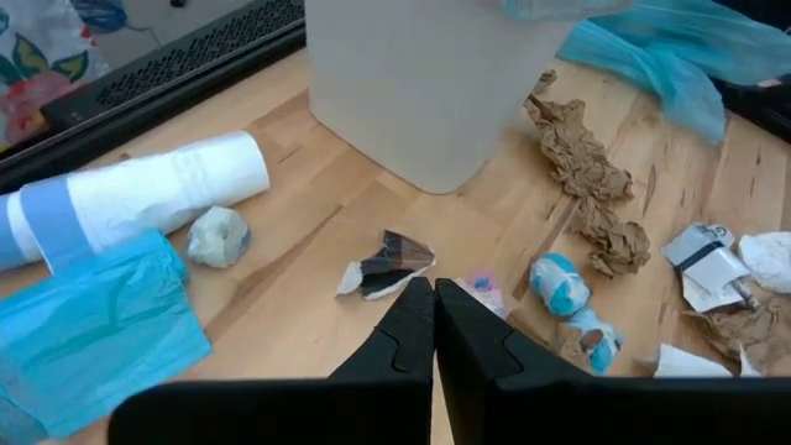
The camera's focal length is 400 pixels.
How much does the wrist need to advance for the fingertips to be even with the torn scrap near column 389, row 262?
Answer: Roughly 18.9 cm.
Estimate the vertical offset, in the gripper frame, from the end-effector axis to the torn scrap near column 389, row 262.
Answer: 7.8 cm down.
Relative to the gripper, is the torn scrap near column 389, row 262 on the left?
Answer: Yes.
